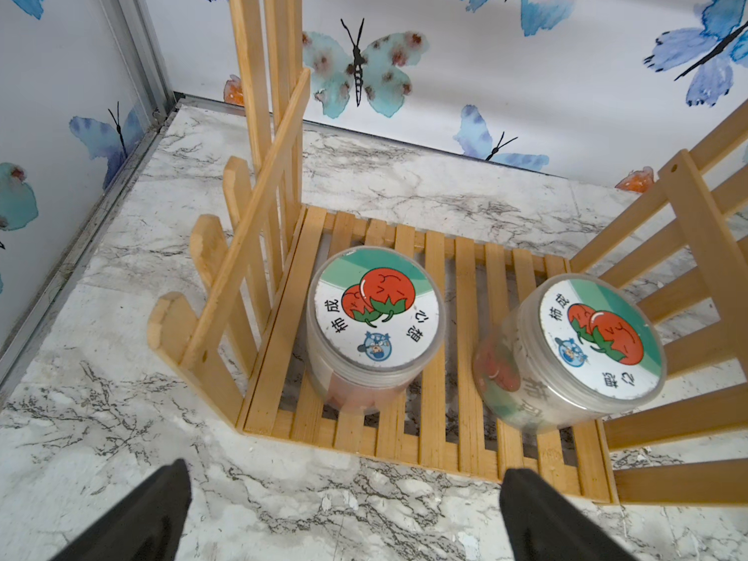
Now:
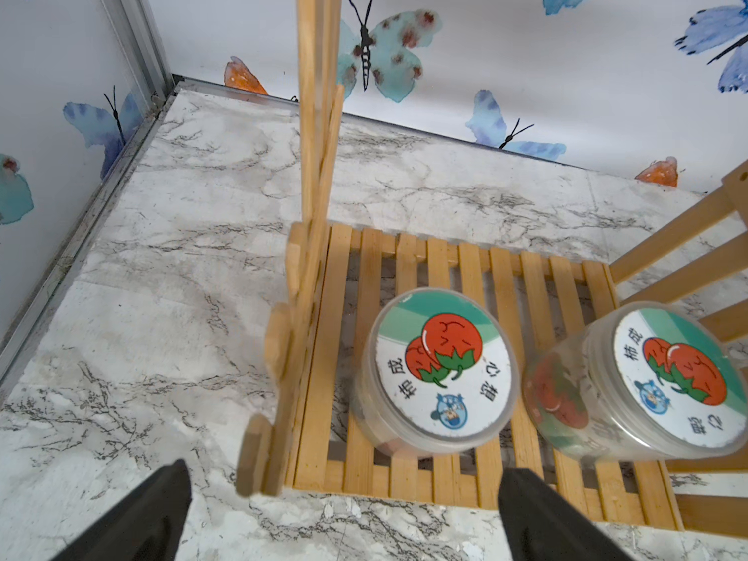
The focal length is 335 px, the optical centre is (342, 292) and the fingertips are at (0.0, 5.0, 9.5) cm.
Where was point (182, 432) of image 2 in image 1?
[182, 428]
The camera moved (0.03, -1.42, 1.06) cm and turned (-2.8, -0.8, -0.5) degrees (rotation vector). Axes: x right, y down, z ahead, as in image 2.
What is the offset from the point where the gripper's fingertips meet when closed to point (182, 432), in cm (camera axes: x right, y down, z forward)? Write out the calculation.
Same point in image 1: (182, 428)
Lens distortion: small
With the camera's turn undone = (182, 428) rotated by (2.8, 0.8, 0.5) degrees = (189, 407)
Parallax in y = 407 − 432 = -25 px
Pixels from centre = 407 − 292 = 115 px
Depth = (focal length × move down − pixels from centre × move ahead) ÷ parallax = (335 × (-1.42) − 115 × 1.06) ÷ (-25) = (-475.7 − 121.9) ÷ (-25) = -597.6 ÷ (-25) = 23.9 cm
Right of the camera ≈ -11.5 cm
Down from the camera ≈ 9.3 cm
From the fingertips = (right, down, depth) − fingertips = (-11.5, 9.3, 23.9) − (0.0, 5.0, 9.5) = (-11.5, 4.3, 14.4) cm
Between the fingers? no
